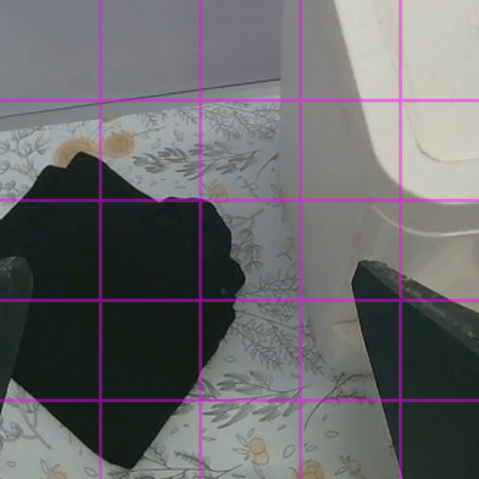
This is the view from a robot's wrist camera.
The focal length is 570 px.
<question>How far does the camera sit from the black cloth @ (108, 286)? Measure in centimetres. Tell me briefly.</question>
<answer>Roughly 42.7 centimeters from the viewpoint.</answer>
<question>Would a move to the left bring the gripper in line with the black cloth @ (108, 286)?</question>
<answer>yep</answer>
